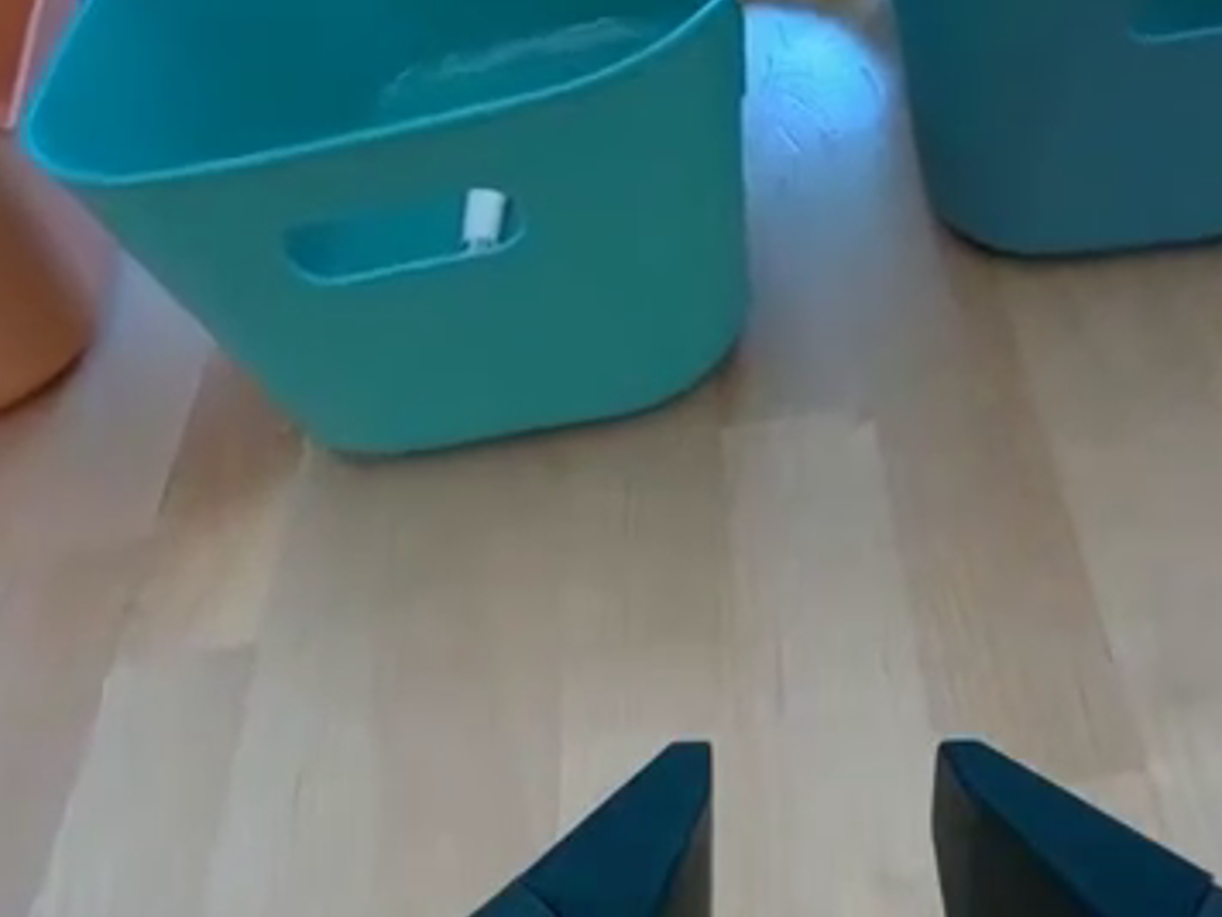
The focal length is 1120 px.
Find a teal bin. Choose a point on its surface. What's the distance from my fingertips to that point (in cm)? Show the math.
Where the fingertips would meet: pixel (820, 787), depth ≈ 11.0 cm
Teal bin: pixel (399, 152), depth ≈ 25.5 cm
Forward = object depth - fingertip depth = 25.5 - 11.0 = 14.5 cm
Right of the fingertips ≈ -8.3 cm
Down from the fingertips ≈ -12.0 cm
Distance = √(forward² + right² + down²) = √(14.5² + (-8.3)² + (-12.0)²) = 20.6 cm
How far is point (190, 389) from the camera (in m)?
0.405
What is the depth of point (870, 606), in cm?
29.9
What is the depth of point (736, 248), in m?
0.321
